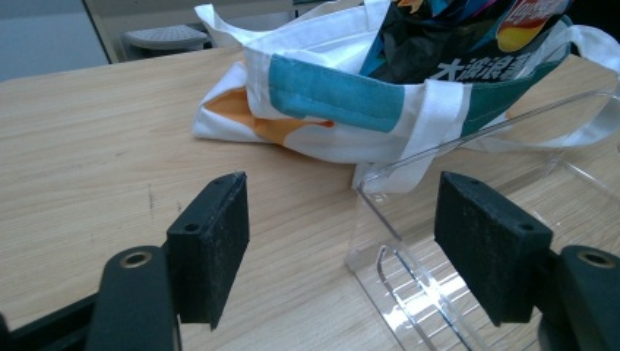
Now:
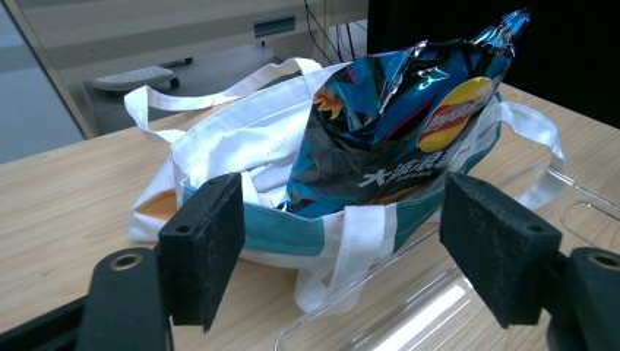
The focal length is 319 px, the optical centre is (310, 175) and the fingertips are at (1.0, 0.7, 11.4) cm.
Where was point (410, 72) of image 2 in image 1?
out of view
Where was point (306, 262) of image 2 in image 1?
[369, 153]
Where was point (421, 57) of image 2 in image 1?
out of view
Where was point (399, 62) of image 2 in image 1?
out of view
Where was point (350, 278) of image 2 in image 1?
[423, 147]
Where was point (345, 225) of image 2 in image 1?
[425, 95]
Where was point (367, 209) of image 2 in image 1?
[447, 84]
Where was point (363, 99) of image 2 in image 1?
out of view
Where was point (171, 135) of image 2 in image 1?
[242, 38]
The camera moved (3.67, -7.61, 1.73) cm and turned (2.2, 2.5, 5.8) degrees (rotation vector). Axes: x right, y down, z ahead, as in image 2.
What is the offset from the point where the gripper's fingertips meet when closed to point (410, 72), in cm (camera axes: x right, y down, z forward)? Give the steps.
Same point in image 1: out of view, so can't triangulate
Estimated depth ≈ 16.2 cm
Right of the camera = (x - centre x) · depth / focal length = (410 - 310) · 16.2 / 319 = 5.1 cm
Down from the camera = (y - centre y) · depth / focal length = (72 - 175) · 16.2 / 319 = -5.2 cm
Offset = (right, down, depth) - fingertips = (5.1, -5.2, 16.2) - (1.0, 0.7, 11.4) = (4.1, -5.9, 4.8) cm
Between the fingers? no
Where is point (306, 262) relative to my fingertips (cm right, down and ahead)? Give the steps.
Same point in image 1: (369, 153)
Lens distortion: small
Without the rotation = (369, 153) rotated by (-2.2, -2.5, -5.8) degrees = (353, 160)
Parallax in y = 160 - 262 = -102 px
Pixels from centre = 160 - 175 = -15 px
Depth = (focal length · move down - pixels from centre · move ahead) / parallax = (319 · (-7.61) - (-15) · 1.73) / (-102) = (-2427.59 - (-25.95)) / (-102) = -2401.64 / (-102) = 23.5 cm
Right of the camera = (x - centre x) · depth / focal length = (306 - 310) · 23.5 / 319 = -0.3 cm
Down from the camera = (y - centre y) · depth / focal length = (262 - 175) · 23.5 / 319 = 6.4 cm
Offset = (right, down, depth) - fingertips = (-0.3, 6.4, 23.5) - (1.0, 0.7, 11.4) = (-1.3, 5.7, 12.1) cm
Between the fingers? no
